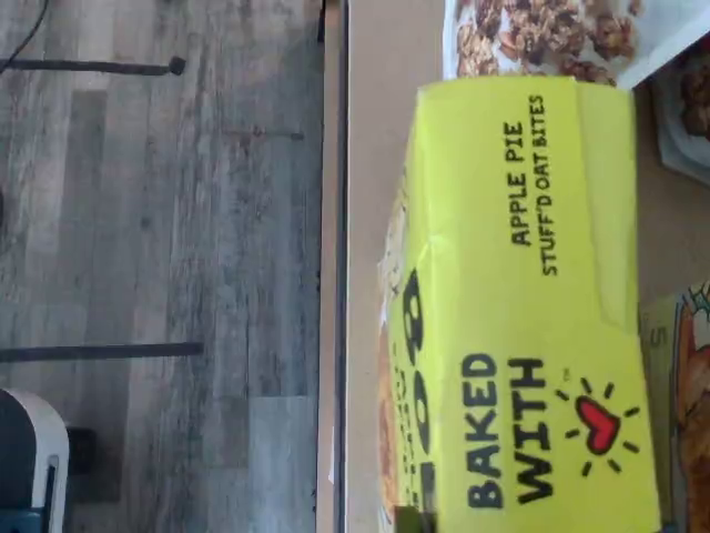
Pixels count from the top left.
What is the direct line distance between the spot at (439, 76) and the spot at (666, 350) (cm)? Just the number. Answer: 15.9
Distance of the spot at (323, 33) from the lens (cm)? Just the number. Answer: 109.7
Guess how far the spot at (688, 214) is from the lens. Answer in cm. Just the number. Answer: 31.1
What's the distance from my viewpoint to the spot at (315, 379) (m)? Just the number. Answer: 0.991
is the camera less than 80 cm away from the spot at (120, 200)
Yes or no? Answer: no
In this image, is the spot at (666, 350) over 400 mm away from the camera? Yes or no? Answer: no
